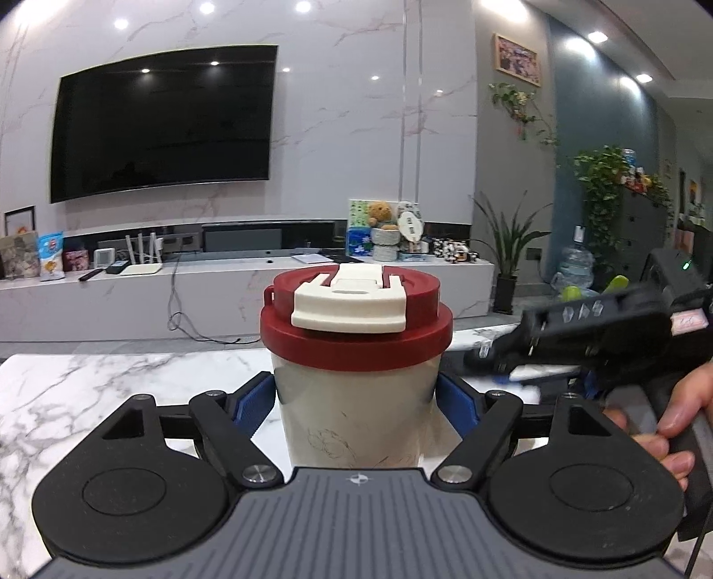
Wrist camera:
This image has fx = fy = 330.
is the camera less than 5.2 centimeters away from the point at 134,414
a: No
b: Yes
a
Which one's nearer, the point at 265,245 or the point at 433,566?
a: the point at 433,566
b: the point at 265,245
a
Is the point at 559,226 more in the foreground than the point at 358,28?
a: Yes
b: No
b
Camera distance of the point at 350,560?
a: 4 centimeters
b: 2 centimeters
a
what depth is the point at 200,196 at
a: 307 centimeters
b: 152 centimeters
b
How far off is the point at 134,414 from the point at 358,28?
a: 206 centimeters
b: 357 centimeters
a
What's the straight distance from the point at 200,196 over to the point at 433,566?
a: 178 centimeters
b: 106 centimeters
a
How distant is the point at 559,226 from the point at 265,245?
a: 437 centimeters
b: 214 centimeters
b
